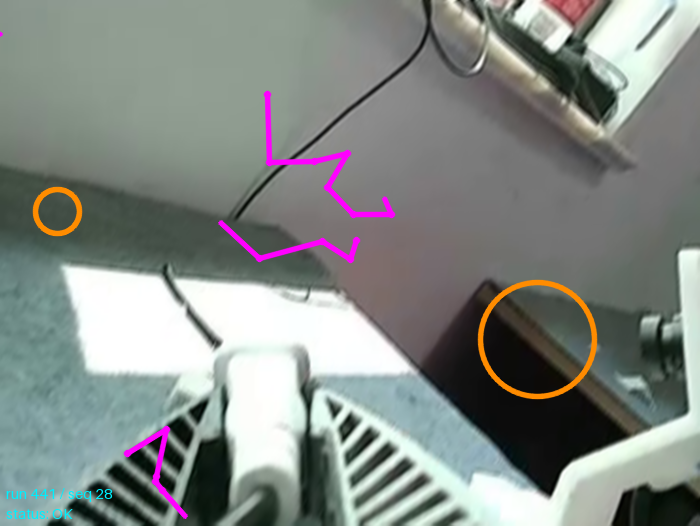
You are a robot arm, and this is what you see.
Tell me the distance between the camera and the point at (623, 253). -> 1458 mm
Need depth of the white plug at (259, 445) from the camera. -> 113 mm
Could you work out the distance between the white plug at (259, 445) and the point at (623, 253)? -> 1424 mm
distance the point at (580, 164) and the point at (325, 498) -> 1089 mm
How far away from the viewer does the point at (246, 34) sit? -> 621 mm
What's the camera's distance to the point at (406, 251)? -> 988 mm
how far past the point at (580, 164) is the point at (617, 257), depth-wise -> 318 mm
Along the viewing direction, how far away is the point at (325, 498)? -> 103 mm
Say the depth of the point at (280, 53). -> 658 mm
